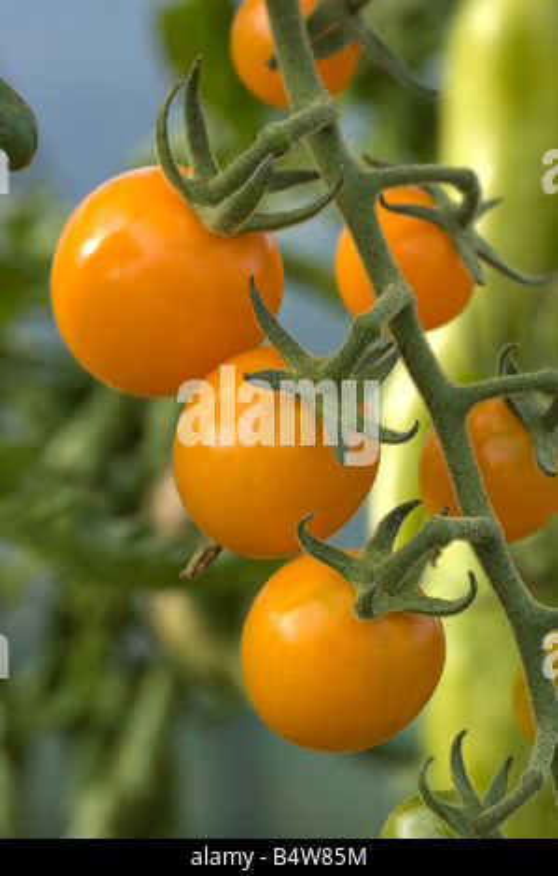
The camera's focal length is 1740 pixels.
Please work out how wide the ripe tomato at (155, 286) is. Give it in inches. Round it. 1 inch
Roughly how far is the ripe tomato at (155, 286) from the tomato calyx at (336, 377) in the actual scene, in inches? Round it. 1 inch
What's the end-to-end length of the tomato calyx at (336, 377), in inches? Round it. 1 inch
Camera distance of the ripe tomato at (155, 286), in inches? Round it. 9 inches
